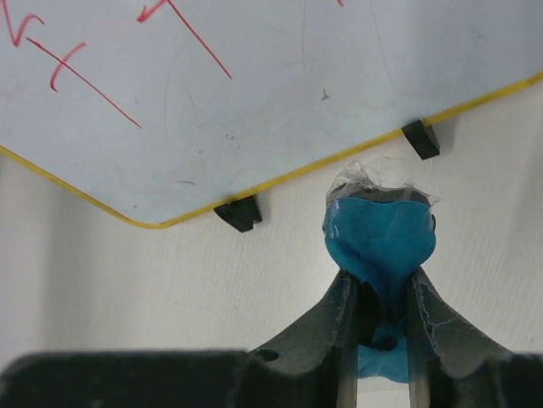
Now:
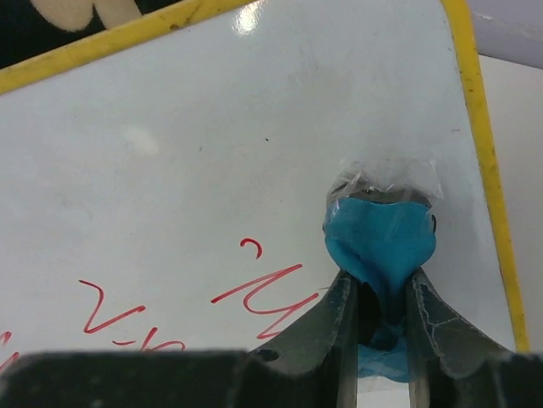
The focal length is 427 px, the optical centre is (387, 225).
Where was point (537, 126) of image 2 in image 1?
out of view
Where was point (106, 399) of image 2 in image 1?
on the gripper
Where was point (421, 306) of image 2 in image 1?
on the gripper
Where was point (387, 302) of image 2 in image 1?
moved
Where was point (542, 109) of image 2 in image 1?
out of view
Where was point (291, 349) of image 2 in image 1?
on the gripper
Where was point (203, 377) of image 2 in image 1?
on the gripper
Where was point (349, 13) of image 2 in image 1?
out of view
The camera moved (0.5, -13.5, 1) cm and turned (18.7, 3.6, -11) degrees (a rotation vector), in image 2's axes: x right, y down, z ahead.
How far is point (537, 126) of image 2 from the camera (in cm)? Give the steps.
Match in image 1: out of view, so can't triangulate
Depth ≈ 34.0 cm
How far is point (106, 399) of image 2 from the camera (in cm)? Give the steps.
Match in image 1: it moves with the camera, so can't triangulate
Depth ≈ 3.2 cm
